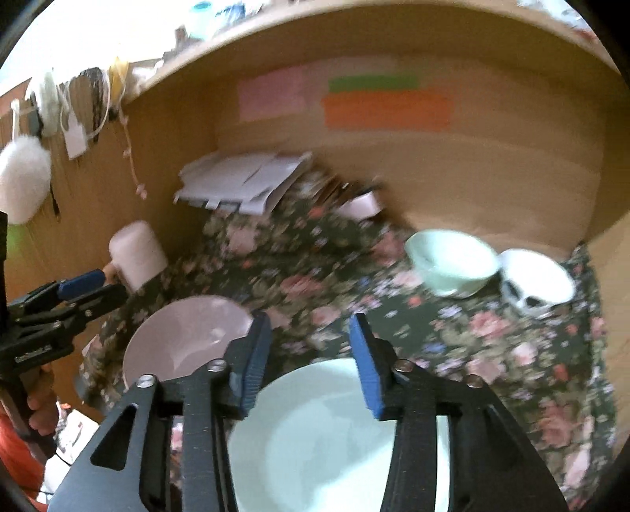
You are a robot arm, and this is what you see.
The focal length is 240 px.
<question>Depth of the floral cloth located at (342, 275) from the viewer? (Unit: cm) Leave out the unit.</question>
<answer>36.1</answer>
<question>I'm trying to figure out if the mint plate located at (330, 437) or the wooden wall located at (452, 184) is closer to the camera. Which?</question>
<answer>mint plate</answer>
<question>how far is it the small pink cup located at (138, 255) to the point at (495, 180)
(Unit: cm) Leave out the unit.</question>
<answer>56.1</answer>
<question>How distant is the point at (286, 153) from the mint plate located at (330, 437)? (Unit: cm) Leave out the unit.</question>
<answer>45.0</answer>
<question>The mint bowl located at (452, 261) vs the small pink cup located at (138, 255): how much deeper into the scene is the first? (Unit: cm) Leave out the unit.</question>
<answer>5.6</answer>
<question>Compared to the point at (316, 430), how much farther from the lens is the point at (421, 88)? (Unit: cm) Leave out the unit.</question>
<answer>7.7</answer>
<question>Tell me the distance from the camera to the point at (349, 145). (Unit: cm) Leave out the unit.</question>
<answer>37.4</answer>
